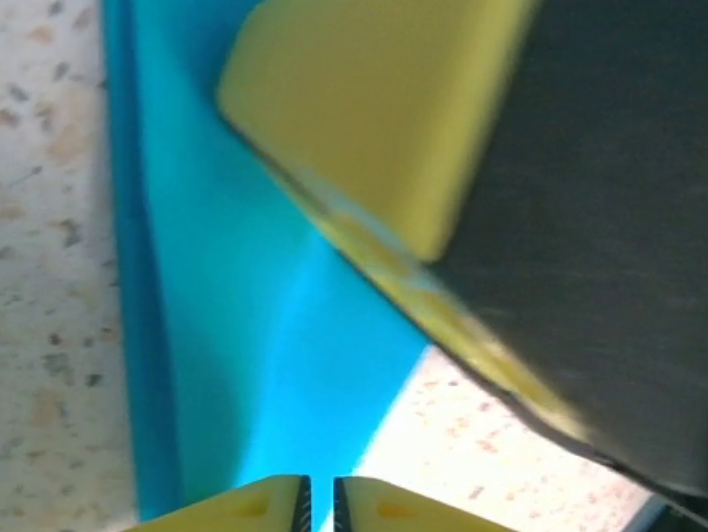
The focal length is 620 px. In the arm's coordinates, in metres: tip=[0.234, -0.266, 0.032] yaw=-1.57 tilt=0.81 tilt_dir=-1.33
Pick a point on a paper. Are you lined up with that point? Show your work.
Paper: pixel (237, 262)
Where the gripper would land, going straight down: (235, 448)
Error right in the image: about 0.002 m
Error up in the image: about 0.033 m
Image right, in the arm's axes = (cos(yaw), sin(yaw)) = (cos(-1.57), sin(-1.57)) = (0.001, -1.000)
Image up, in the arm's axes = (-sin(yaw), cos(yaw)) = (1.000, 0.001)
Move = error right * image right + error up * image up = 0.002 * (0.001, -1.000) + 0.033 * (1.000, 0.001) = (0.033, -0.002) m
New position = tip + move = (0.234, -0.266) + (0.033, -0.002) = (0.267, -0.268) m
Distance to move = sqrt(0.033^2 + (-0.002)^2) = 0.033 m
Lined up (within 0.02 m)? 0.033 >= 0.02, so no
